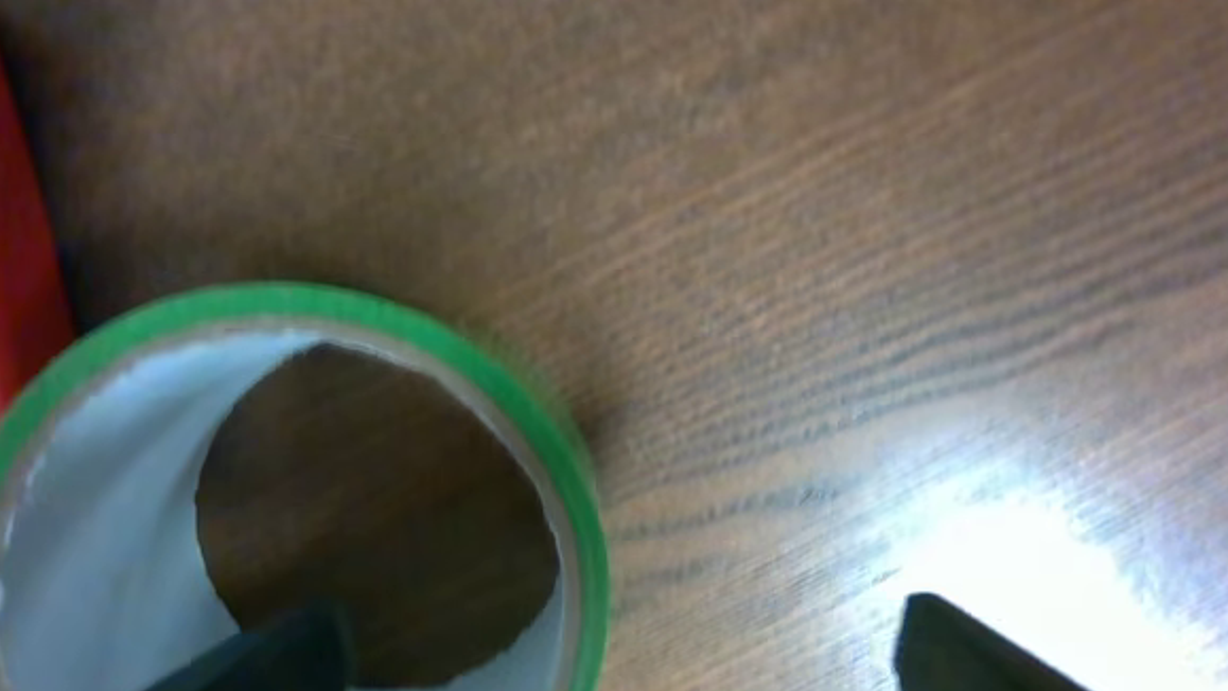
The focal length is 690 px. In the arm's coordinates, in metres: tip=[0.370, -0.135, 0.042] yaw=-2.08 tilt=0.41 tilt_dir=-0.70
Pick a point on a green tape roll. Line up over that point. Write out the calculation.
Green tape roll: pixel (88, 611)
Where the gripper would land: (622, 611)
Offset right in the picture ≈ -0.082 m
Offset up in the picture ≈ -0.002 m
Picture right, in the arm's axes = (cos(yaw), sin(yaw)) = (cos(-2.08), sin(-2.08)) = (-0.487, -0.873)
Picture up, in the arm's axes = (-sin(yaw), cos(yaw)) = (0.873, -0.487)
Move = offset right × picture right + offset up × picture up = -0.082 × (-0.487, -0.873) + (-0.002) × (0.873, -0.487) = (0.038, 0.073) m
Goal = tip + move = (0.370, -0.135) + (0.038, 0.073) = (0.408, -0.062) m
Length of the move = √(0.038² + 0.073²) = 0.082 m
Lined up to begin with (within 0.02 m)? 0.082 ≥ 0.02, so no
